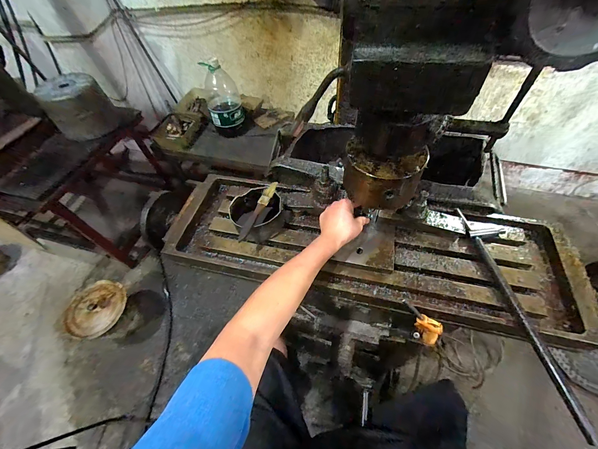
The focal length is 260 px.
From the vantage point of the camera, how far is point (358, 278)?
49.3 centimetres

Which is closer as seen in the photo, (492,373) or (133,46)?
(492,373)

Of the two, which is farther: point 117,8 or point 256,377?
point 117,8

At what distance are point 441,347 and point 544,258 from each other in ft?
2.865

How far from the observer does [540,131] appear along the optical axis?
143.3 centimetres

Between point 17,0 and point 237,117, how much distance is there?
4.530 ft

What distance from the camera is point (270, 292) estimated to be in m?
0.358

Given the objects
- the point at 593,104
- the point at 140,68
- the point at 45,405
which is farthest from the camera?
the point at 140,68

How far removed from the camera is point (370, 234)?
52.2 cm

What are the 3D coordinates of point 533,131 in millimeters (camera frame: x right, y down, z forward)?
(1313, -521, 1443)

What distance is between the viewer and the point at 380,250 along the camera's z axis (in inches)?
19.65

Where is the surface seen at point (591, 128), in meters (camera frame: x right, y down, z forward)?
(1.513, -0.496, 1.333)

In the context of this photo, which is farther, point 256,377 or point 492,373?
point 492,373

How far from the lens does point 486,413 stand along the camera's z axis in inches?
42.68

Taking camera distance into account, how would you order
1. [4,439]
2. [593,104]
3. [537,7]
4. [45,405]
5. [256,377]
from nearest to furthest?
[537,7], [256,377], [4,439], [45,405], [593,104]

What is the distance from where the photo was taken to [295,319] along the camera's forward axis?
67.8 cm

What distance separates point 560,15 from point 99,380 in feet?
5.742

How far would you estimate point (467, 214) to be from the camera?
56.5 cm

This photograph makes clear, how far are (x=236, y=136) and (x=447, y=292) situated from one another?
132.9 cm

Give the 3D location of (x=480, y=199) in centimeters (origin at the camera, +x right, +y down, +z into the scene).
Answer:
(39.2, -5.5, 55.8)

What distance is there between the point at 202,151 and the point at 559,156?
2084 millimetres

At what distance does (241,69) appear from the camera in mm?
1556

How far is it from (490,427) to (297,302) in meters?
1.262
